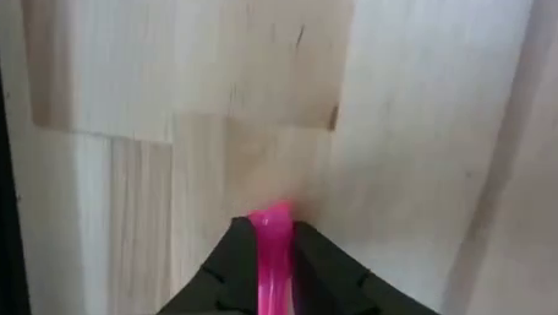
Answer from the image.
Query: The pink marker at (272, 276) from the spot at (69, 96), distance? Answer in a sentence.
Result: distance from the pink marker at (272, 276) to the spot at (69, 96) is roughly 75 millimeters
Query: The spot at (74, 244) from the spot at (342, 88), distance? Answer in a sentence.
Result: distance from the spot at (74, 244) to the spot at (342, 88) is roughly 95 millimeters
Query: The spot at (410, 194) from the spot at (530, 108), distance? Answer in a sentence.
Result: distance from the spot at (410, 194) to the spot at (530, 108) is roughly 33 millimeters
